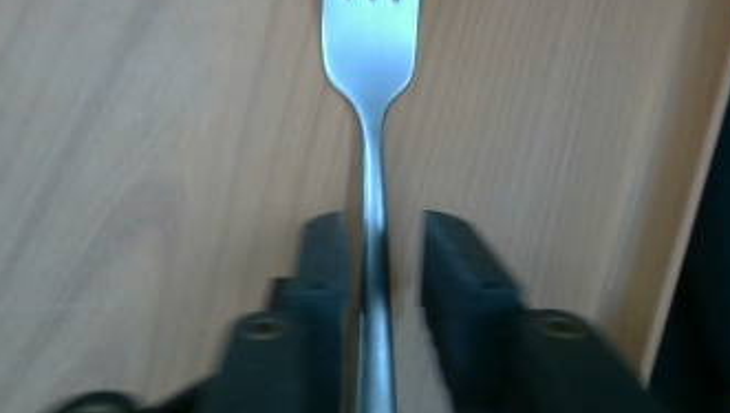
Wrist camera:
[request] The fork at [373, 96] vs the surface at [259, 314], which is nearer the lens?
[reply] the surface at [259, 314]
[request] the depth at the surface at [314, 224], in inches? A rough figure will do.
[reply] roughly 4 in
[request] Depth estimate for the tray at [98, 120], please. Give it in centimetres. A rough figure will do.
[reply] roughly 11 cm
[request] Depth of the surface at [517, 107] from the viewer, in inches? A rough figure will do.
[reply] roughly 5 in
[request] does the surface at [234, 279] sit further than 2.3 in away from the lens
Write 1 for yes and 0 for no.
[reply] 1
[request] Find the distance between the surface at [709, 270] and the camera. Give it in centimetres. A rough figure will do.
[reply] roughly 17 cm
